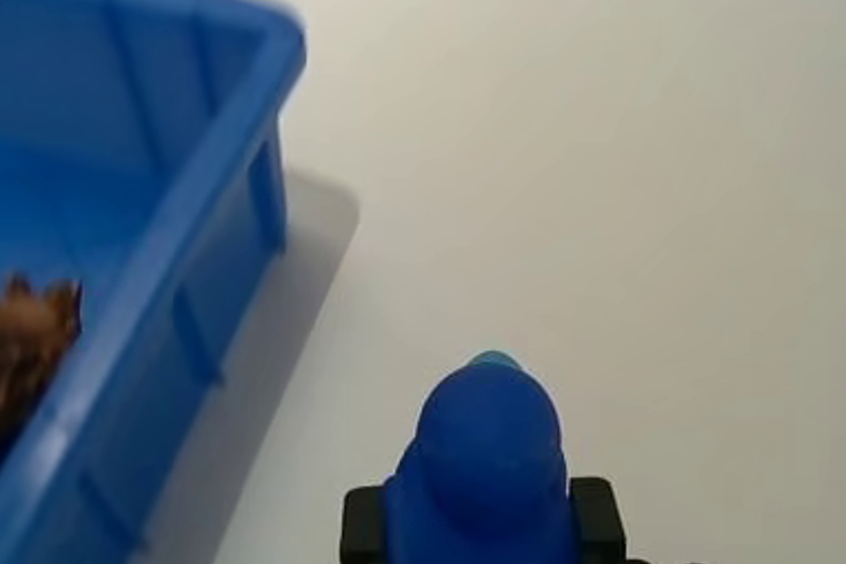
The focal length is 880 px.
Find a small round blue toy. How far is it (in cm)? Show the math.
Position in the image: (474, 496)
Opposite edges: (388, 530), (569, 515)
Apparent span = sqrt((569 - 388)^2 + (530 - 515)^2) = 182 px
Physical span ≈ 3.3 cm
Depth = focal length * physical span / apparent span = 880 * 3.3 / 182 = 16.0 cm
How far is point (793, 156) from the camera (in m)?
0.311
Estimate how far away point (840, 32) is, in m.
0.352
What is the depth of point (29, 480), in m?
0.149
